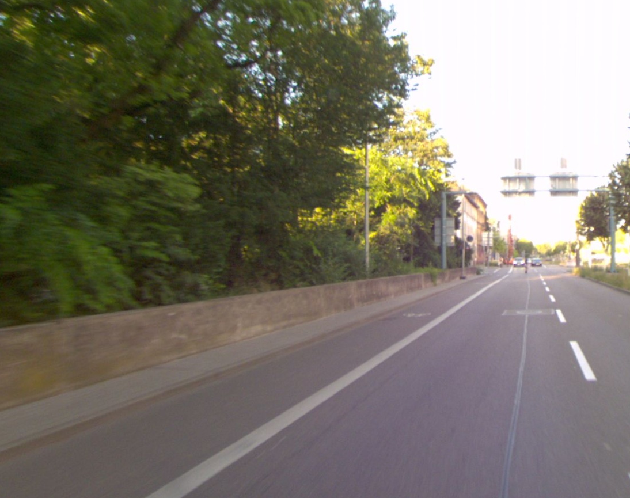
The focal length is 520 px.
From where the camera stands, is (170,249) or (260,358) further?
(170,249)

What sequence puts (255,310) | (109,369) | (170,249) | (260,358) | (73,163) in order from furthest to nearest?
(255,310)
(170,249)
(260,358)
(73,163)
(109,369)

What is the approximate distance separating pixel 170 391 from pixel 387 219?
20718mm

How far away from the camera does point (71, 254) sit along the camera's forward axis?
7.91 metres

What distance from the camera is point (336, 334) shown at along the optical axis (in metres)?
11.9

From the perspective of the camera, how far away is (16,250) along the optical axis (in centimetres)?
780

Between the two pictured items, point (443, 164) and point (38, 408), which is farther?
point (443, 164)

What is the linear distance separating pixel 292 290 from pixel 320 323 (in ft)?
4.95

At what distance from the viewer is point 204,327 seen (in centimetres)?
943

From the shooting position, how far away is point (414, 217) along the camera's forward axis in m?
27.4

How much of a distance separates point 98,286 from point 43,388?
1482mm

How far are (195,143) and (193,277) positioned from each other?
23.6 feet

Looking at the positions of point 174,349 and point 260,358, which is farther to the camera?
point 260,358

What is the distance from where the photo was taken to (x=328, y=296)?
14128mm

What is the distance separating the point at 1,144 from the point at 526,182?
100 ft

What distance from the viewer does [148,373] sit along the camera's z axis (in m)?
8.30

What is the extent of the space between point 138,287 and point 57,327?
2306 mm

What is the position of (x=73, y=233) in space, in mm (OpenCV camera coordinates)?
(-3320, -212, 9360)

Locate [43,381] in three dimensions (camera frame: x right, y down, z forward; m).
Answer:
(-2.74, 1.46, 6.89)

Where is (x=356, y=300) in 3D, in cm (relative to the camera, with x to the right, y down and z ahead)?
(140, 154, 1609)

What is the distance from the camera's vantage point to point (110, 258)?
9.47 meters

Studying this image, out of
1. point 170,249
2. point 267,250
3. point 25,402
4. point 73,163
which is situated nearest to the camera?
point 25,402

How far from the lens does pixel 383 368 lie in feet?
27.4
